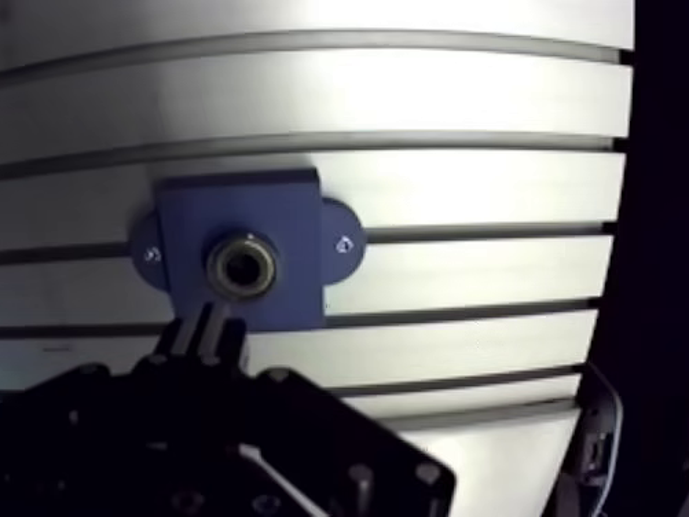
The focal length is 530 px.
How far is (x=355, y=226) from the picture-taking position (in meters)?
0.258

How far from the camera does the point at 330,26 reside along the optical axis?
22.6 cm

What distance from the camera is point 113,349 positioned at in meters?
0.283

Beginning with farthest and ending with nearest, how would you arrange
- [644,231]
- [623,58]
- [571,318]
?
[644,231] > [571,318] > [623,58]

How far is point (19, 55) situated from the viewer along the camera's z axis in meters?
0.211

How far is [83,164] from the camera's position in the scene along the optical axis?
0.801 feet

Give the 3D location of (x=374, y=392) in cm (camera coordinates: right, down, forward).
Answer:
(1.9, 8.2, 31.8)

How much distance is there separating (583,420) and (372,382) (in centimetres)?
16.6

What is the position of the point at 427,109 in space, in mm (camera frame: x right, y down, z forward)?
(40, -72, 247)

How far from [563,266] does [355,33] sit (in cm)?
17.4

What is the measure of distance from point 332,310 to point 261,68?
5.21 inches

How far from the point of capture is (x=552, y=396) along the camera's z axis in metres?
0.332

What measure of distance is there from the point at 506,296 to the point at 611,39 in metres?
0.158

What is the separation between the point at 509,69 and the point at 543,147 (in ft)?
0.157

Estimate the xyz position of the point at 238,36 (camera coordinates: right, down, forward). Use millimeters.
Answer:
(-48, -105, 229)

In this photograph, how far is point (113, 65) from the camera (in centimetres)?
22.4

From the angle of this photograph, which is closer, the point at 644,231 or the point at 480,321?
the point at 480,321

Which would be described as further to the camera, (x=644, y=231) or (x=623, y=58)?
(x=644, y=231)

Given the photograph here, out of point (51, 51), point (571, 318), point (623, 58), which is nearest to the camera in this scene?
point (51, 51)

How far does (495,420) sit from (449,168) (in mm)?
170

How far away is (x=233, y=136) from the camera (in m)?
0.242

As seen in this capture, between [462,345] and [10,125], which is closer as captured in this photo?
[10,125]

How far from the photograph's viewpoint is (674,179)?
4.106 feet
